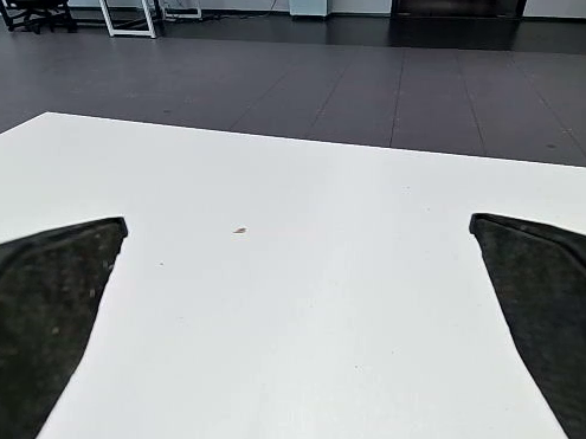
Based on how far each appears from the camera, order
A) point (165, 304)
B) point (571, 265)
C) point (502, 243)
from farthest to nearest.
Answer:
point (165, 304), point (502, 243), point (571, 265)

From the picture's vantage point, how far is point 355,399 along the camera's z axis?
0.184 meters

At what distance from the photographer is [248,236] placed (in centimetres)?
30.0

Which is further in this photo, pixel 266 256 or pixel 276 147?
pixel 276 147

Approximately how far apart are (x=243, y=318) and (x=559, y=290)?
0.629 feet

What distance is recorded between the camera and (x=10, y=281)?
0.217ft

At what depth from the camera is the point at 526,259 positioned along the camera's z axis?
0.073 m

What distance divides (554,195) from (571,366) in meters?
0.337

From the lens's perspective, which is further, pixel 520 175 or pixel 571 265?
pixel 520 175

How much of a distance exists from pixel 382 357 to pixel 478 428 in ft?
0.183

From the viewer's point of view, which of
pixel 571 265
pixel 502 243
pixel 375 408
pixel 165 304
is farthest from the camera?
pixel 165 304

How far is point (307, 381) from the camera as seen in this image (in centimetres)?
19.4

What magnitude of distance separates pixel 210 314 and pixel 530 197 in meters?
0.307

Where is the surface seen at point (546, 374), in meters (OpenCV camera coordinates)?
(0.050, 0.031, 0.068)

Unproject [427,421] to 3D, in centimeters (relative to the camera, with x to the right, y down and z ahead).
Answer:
(6.6, 10.0, 17.2)

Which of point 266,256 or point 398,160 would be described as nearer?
point 266,256

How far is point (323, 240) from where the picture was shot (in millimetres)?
289

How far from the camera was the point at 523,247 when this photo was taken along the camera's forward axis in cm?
7.3

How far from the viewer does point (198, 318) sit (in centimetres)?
23.2

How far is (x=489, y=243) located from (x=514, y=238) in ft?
0.035

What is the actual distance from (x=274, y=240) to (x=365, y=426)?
0.154 m

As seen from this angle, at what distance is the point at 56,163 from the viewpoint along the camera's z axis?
429 millimetres

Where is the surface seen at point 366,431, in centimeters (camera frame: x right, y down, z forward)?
(3.6, 10.2, 17.2)
